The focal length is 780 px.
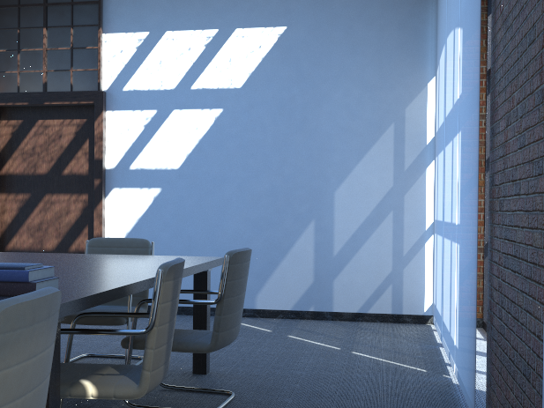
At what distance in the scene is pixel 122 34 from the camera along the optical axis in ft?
28.0

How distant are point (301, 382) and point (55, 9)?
5433 millimetres

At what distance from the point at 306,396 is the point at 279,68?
4354mm

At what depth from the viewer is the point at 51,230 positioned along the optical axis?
28.5ft

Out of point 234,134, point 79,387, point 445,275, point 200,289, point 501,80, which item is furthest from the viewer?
point 234,134

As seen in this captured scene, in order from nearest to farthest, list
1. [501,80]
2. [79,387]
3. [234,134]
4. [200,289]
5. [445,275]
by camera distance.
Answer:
1. [79,387]
2. [501,80]
3. [200,289]
4. [445,275]
5. [234,134]

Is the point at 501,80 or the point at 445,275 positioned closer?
the point at 501,80

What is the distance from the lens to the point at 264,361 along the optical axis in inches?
232

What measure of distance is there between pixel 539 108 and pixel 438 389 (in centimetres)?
264

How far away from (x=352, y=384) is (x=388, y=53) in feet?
13.4

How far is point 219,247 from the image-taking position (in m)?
8.36

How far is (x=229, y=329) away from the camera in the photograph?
4448 millimetres

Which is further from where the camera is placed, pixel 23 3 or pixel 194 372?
pixel 23 3

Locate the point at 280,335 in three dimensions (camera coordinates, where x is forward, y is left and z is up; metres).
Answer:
(7.16, -0.08, -1.21)

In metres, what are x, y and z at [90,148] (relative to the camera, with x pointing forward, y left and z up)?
(8.64, 2.03, 0.62)

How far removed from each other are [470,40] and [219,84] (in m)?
4.05

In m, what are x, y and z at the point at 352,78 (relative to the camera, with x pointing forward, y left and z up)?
(8.18, -0.82, 1.29)

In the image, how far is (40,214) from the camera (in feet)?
28.6

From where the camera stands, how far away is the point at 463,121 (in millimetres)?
5088

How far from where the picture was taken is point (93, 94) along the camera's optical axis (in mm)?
8491

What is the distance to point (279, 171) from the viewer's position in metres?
8.27

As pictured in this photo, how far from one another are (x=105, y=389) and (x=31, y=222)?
5.88 m
